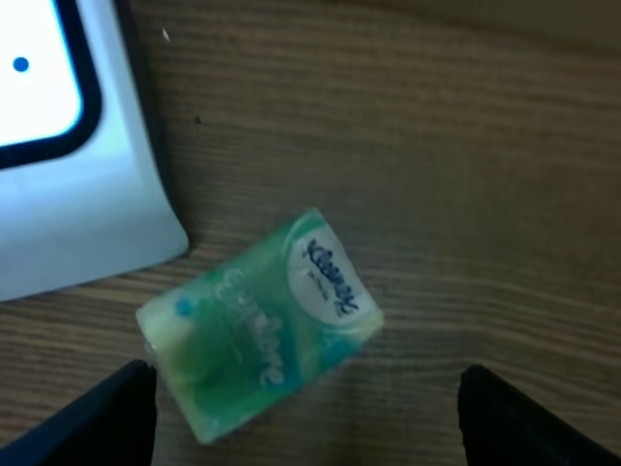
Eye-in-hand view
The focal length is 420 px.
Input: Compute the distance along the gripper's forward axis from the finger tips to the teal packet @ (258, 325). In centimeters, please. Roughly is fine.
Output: 4
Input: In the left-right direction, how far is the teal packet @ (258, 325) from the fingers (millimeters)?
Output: 21 left
